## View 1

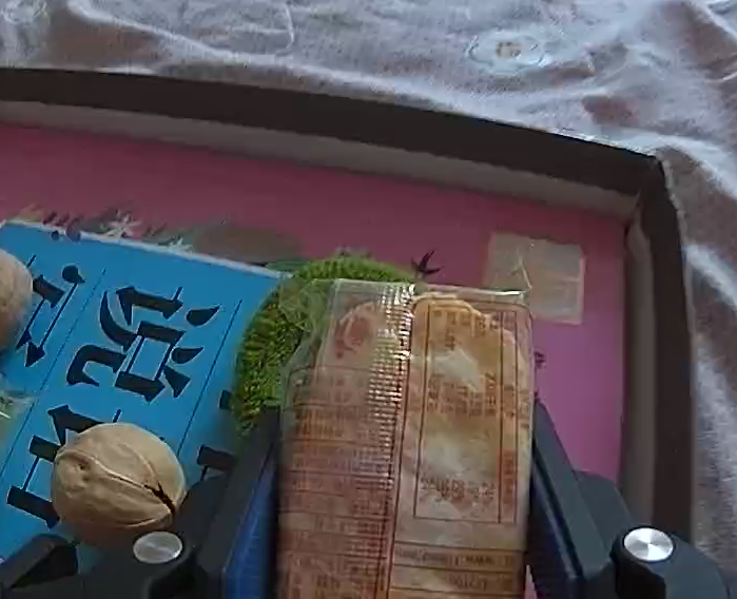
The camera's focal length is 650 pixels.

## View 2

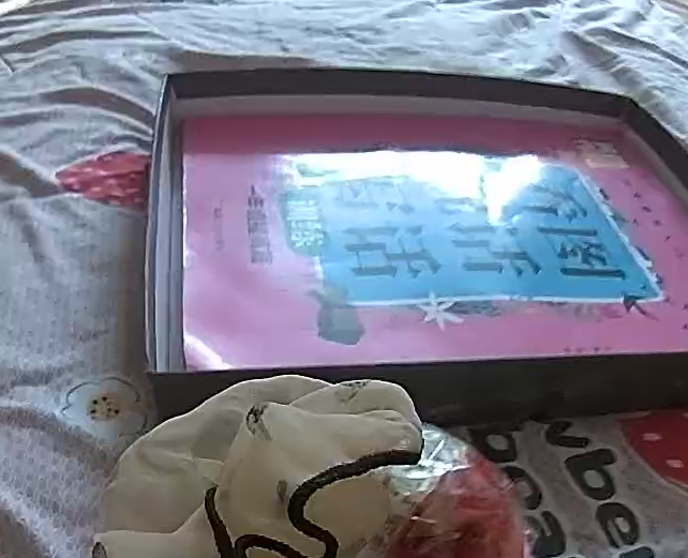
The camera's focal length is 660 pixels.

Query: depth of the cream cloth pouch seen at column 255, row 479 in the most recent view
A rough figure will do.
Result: 101 millimeters
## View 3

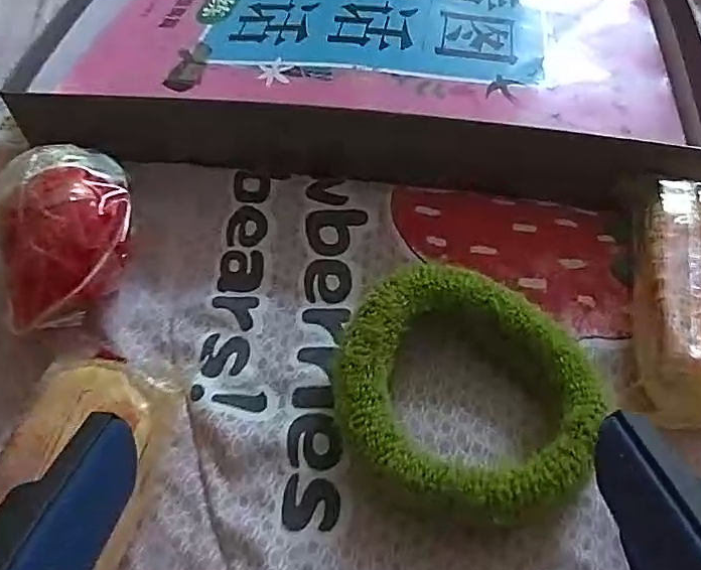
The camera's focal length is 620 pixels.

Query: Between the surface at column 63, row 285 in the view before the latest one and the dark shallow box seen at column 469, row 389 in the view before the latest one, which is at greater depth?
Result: the surface at column 63, row 285 in the view before the latest one
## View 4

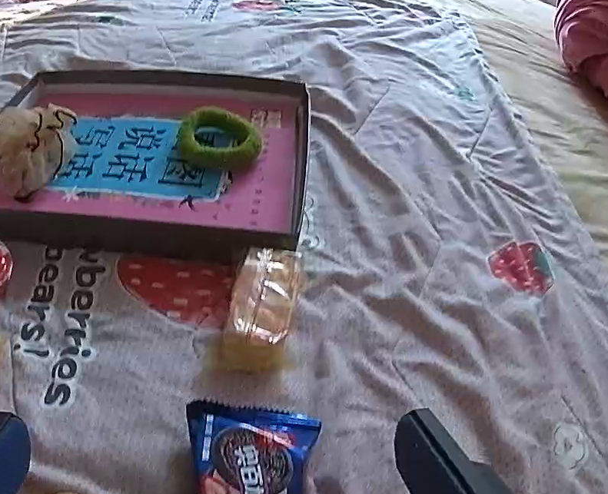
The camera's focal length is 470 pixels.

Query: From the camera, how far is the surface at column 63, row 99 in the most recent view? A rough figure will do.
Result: 466 millimeters
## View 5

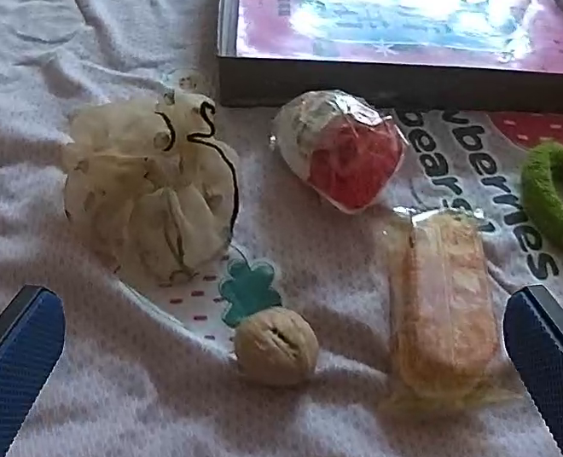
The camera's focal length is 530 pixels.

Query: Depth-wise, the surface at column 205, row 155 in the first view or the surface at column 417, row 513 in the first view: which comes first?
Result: the surface at column 417, row 513 in the first view
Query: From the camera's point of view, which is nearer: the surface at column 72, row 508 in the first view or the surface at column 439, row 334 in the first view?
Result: the surface at column 439, row 334 in the first view
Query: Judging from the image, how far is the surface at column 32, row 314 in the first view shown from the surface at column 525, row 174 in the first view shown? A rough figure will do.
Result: 176 millimeters
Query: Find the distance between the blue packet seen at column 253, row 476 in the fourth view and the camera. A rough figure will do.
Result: 202 millimeters
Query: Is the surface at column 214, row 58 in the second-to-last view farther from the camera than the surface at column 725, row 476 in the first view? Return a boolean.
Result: true
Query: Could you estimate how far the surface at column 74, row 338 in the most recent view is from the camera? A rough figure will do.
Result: 219 millimeters
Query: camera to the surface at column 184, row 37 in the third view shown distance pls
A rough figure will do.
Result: 290 millimeters
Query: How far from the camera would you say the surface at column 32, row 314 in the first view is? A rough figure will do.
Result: 199 millimeters
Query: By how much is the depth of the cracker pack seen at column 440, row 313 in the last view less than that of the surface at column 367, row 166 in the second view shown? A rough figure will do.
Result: 147 millimeters
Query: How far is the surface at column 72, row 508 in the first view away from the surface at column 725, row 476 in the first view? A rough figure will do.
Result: 175 millimeters
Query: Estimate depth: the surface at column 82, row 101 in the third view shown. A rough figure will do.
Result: 229 millimeters
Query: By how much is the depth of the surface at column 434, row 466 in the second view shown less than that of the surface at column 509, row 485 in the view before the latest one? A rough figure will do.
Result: 64 millimeters
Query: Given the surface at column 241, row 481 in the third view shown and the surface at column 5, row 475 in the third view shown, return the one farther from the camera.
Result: the surface at column 241, row 481 in the third view shown
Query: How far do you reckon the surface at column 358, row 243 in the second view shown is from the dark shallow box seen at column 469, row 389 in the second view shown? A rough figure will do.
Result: 103 millimeters
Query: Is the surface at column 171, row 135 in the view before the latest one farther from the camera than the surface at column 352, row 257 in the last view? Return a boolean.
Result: true
